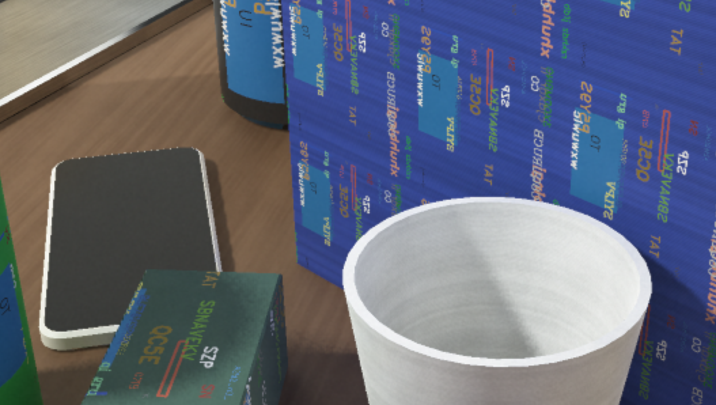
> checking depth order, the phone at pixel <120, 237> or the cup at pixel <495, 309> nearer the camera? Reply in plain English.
The cup is closest.
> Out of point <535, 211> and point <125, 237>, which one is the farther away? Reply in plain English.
Point <125, 237>, I'd say.
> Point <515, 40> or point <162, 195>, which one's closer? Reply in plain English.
Point <515, 40> is nearer.
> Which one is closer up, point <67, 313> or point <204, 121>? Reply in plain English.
The nearer one is point <67, 313>.
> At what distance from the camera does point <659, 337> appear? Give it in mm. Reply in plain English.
It's 357 millimetres away.
